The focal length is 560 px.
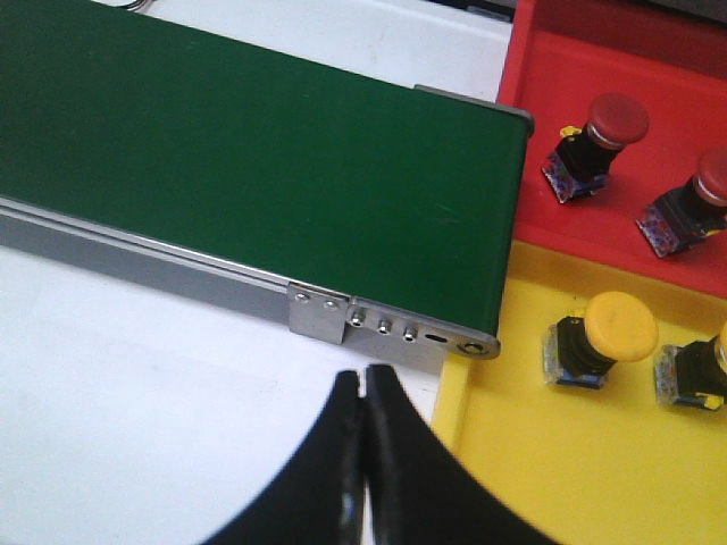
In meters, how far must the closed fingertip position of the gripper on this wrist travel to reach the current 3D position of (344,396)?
0.020

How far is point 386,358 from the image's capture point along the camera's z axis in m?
0.346

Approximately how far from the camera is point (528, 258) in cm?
36.4

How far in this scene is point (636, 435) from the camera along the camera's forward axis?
13.21 inches

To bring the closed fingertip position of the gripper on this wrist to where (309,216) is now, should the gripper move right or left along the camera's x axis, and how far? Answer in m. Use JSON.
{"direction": "left", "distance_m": 0.031}

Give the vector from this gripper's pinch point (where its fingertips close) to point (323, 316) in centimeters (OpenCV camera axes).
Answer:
(-2.3, 0.0, 19.4)

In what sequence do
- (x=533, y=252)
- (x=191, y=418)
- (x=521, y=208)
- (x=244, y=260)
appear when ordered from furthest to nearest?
(x=521, y=208), (x=533, y=252), (x=191, y=418), (x=244, y=260)

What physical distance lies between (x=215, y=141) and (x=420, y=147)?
0.120 metres

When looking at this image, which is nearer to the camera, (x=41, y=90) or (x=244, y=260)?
(x=244, y=260)

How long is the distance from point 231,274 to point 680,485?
0.282 m

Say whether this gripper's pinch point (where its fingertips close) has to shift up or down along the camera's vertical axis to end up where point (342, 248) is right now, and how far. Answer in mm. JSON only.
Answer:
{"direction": "up", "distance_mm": 38}

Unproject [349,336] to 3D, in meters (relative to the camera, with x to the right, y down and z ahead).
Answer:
(-0.007, 0.048, 0.350)

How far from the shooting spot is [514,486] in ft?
1.037

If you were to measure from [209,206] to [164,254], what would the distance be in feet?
0.115

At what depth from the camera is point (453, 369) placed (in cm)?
31.4

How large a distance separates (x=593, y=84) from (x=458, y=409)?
31.0 centimetres

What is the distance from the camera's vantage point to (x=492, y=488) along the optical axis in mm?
315

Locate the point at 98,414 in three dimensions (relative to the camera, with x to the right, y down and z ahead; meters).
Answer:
(-0.146, 0.087, 0.316)

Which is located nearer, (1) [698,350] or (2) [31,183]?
(2) [31,183]

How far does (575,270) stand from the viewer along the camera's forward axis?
14.26 inches

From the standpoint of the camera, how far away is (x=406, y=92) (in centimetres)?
35.2

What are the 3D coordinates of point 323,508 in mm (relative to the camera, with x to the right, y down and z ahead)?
(-4, 30, 67)

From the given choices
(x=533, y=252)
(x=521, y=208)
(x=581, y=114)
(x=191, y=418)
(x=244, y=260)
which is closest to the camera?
(x=244, y=260)

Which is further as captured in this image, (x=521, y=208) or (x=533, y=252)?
(x=521, y=208)

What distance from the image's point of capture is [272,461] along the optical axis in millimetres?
313

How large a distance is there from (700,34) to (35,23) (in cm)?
48.8

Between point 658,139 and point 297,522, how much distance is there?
1.536 ft
